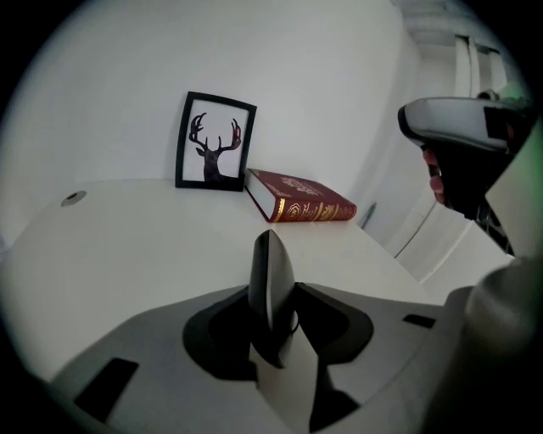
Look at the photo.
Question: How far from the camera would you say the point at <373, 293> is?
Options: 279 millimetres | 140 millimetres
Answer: 140 millimetres

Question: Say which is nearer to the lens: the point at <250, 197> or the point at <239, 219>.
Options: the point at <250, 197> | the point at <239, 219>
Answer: the point at <239, 219>

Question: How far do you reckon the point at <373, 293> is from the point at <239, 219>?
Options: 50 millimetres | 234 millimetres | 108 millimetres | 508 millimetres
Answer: 234 millimetres

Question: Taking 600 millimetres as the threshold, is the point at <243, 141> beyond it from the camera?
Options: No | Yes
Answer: No

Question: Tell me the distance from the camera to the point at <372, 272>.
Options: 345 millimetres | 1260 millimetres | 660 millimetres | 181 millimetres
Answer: 181 millimetres

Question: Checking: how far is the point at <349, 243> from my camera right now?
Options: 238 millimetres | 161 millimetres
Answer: 238 millimetres

